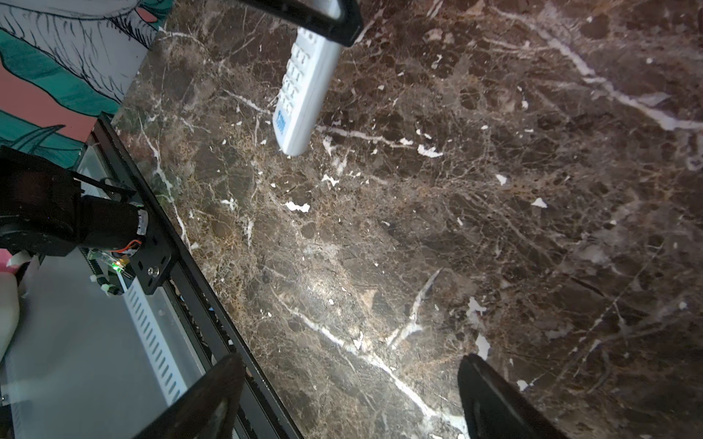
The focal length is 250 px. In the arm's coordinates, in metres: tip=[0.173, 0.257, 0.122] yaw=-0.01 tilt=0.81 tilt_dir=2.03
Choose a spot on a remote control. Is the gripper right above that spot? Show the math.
Remote control: pixel (316, 53)
Going straight down, the gripper lands at: (406, 328)
Gap right in the picture ≈ -0.029 m
Gap up in the picture ≈ 0.166 m
Picture right, in the arm's axes = (cos(yaw), sin(yaw)) = (cos(-0.01), sin(-0.01)) = (1.000, -0.010)
Picture up, in the arm's axes = (-sin(yaw), cos(yaw)) = (0.010, 1.000)
Move = gap right × picture right + gap up × picture up = -0.029 × (1.000, -0.010) + 0.166 × (0.010, 1.000) = (-0.027, 0.166) m
Goal = tip + move = (0.173, 0.257) + (-0.027, 0.166) = (0.146, 0.423) m
Distance to move = √((-0.027)² + 0.166²) = 0.168 m
Lined up (within 0.02 m)? 0.168 ≥ 0.02, so no
